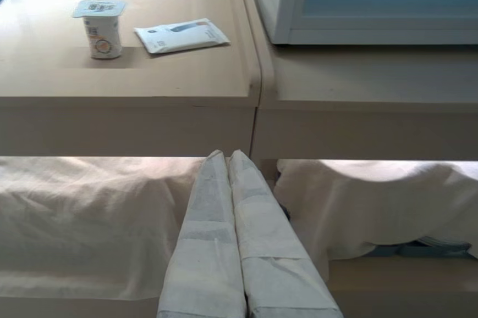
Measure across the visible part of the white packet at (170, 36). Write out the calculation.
Actual span ≈ 12.0 cm
Edge pixels: (142, 41), (220, 30)
Span in the image = sqrt((220 - 142)^2 + (41 - 30)^2) = 79 px
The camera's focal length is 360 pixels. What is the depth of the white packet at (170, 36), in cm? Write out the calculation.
Depth = focal length * actual span / span in the image = 360 * 12.0 / 79 = 54.7 cm
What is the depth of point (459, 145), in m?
0.478
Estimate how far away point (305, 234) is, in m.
0.801
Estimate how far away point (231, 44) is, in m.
0.529
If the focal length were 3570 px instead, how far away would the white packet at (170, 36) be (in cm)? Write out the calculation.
Depth = focal length * actual span / span in the image = 3570 * 12.0 / 79 = 542.3 cm
